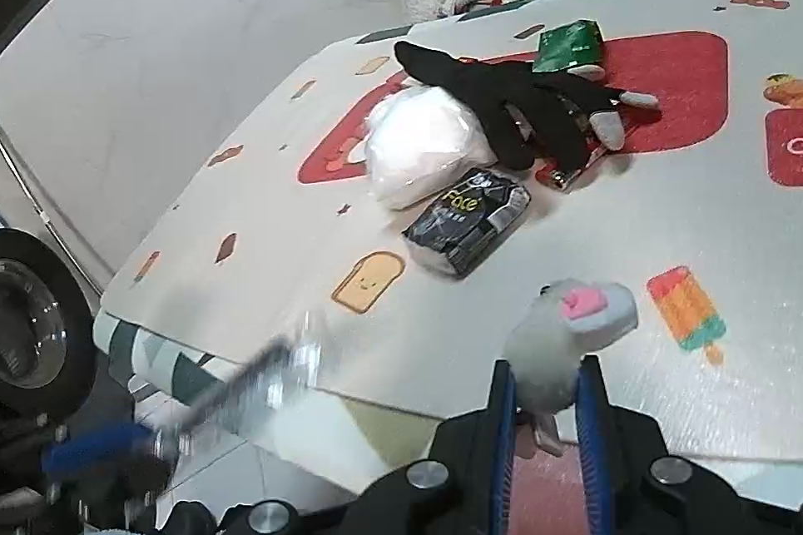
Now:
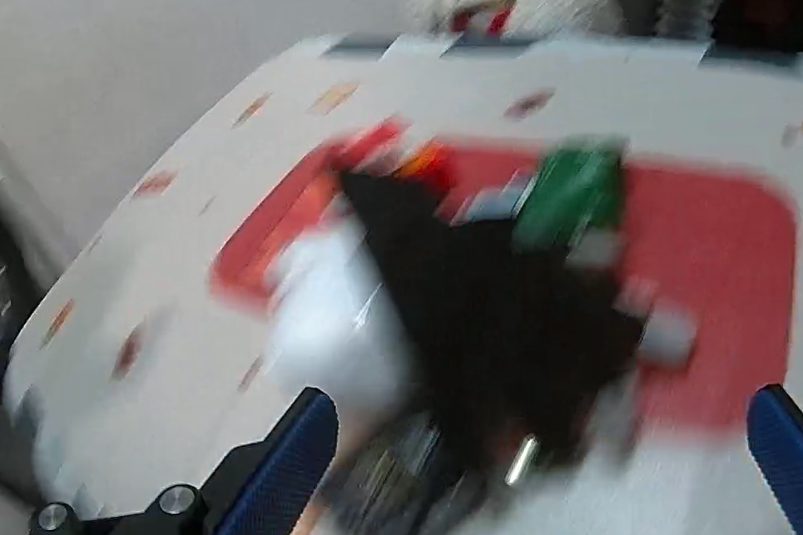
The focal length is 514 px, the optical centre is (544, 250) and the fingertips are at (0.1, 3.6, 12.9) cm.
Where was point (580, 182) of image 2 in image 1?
[570, 41]
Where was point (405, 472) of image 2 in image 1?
[469, 201]
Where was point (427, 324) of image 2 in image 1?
[479, 101]
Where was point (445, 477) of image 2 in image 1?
[499, 197]
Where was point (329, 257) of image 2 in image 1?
[404, 100]
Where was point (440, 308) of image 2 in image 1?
[487, 93]
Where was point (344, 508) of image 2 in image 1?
[425, 237]
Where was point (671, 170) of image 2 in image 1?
[635, 37]
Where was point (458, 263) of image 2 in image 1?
[498, 78]
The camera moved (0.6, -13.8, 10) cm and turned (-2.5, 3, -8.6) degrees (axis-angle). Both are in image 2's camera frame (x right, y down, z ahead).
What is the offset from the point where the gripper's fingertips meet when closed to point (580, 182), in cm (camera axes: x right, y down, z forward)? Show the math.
In image 1: (570, 41)
Lens distortion: too large to triangulate
Depth ≈ 26.1 cm
Right of the camera = (x − centre x) × depth / focal length = (580 − 544) × 26.1 / 514 = 1.8 cm
Down from the camera = (y − centre y) × depth / focal length = (182 − 250) × 26.1 / 514 = -3.5 cm
Offset = (right, down, depth) − fingertips = (1.8, -3.5, 26.1) − (0.1, 3.6, 12.9) = (1.7, -7.1, 13.2) cm
Would closing now pinch that exact spot? no
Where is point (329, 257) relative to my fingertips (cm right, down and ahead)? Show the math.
In image 1: (404, 100)
Lens distortion: too large to triangulate
Depth ≈ 22.0 cm
Right of the camera ≈ -9.8 cm
Down from the camera ≈ 0.3 cm
Offset = (right, down, depth) − fingertips = (-9.8, 0.3, 22.0) − (0.1, 3.6, 12.9) = (-9.9, -3.3, 9.1) cm
Would closing now pinch that exact spot? no
